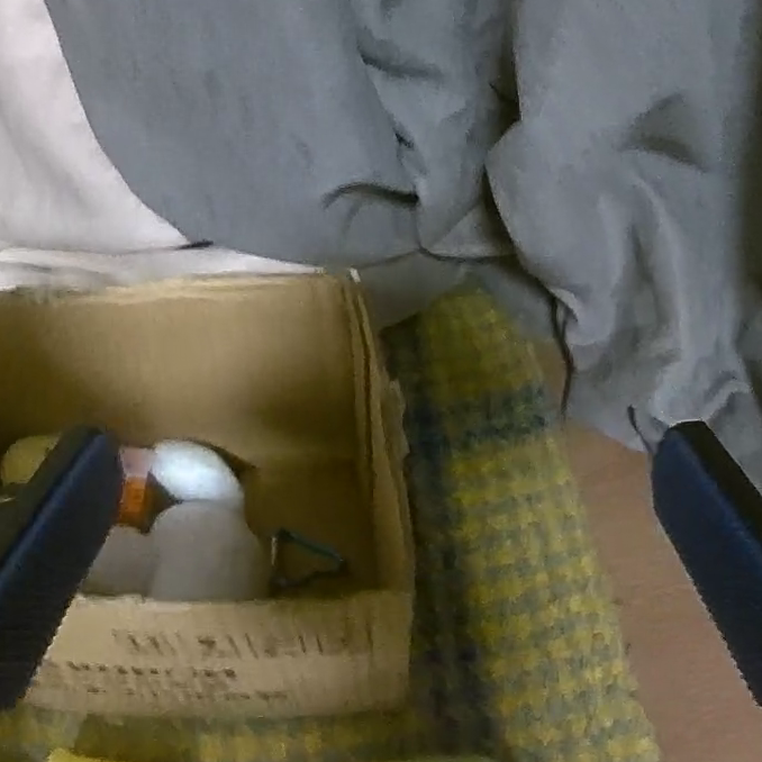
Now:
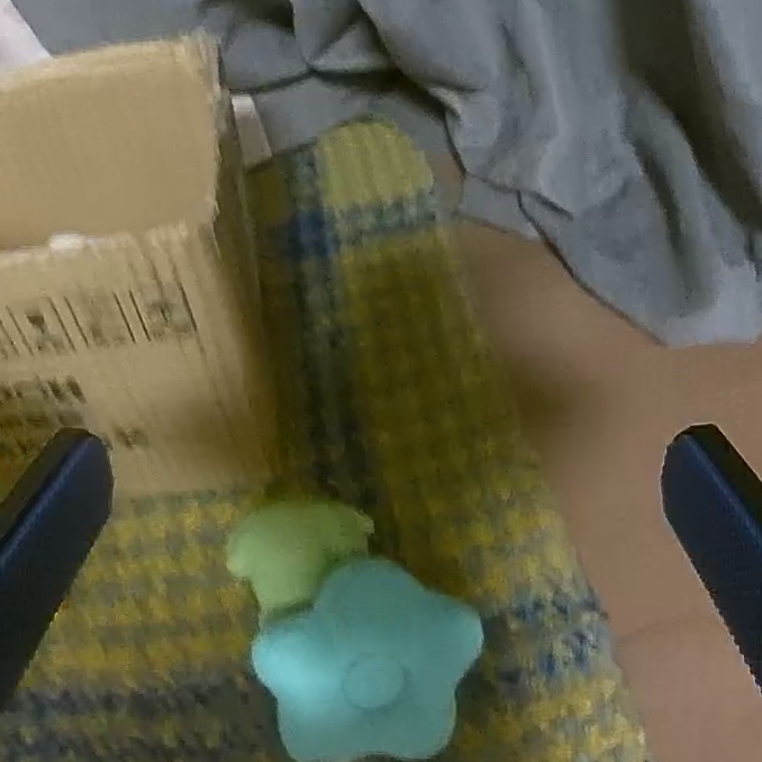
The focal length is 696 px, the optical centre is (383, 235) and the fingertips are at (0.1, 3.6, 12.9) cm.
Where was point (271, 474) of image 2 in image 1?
[395, 703]
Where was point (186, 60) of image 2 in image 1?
[327, 295]
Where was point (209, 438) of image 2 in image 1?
[348, 691]
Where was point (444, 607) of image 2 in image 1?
out of view
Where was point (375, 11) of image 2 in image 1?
[512, 219]
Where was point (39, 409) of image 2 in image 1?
[185, 679]
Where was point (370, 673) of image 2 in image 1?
out of view
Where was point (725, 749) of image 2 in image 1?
out of view
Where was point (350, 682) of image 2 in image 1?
out of view
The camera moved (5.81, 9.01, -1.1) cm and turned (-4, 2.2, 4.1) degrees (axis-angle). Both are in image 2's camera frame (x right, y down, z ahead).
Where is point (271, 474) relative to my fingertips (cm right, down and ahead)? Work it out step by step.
In image 1: (395, 703)
Lens distortion: too large to triangulate
Estimated depth: about 29.0 cm
Right of the camera: about -4.9 cm
Down from the camera: about 10.5 cm
From the fingertips = (right, down, depth) - fingertips = (-4.9, 10.5, 29.0) - (0.1, 3.6, 12.9) = (-5.0, 6.9, 16.1) cm
Between the fingers? no
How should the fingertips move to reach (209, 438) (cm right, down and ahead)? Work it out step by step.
In image 1: (348, 691)
Lens distortion: too large to triangulate
Estimated depth: about 26.2 cm
Right of the camera: about -6.9 cm
Down from the camera: about 8.1 cm
From the fingertips = (right, down, depth) - fingertips = (-6.9, 8.1, 26.2) - (0.1, 3.6, 12.9) = (-7.0, 4.5, 13.3) cm
Between the fingers? no
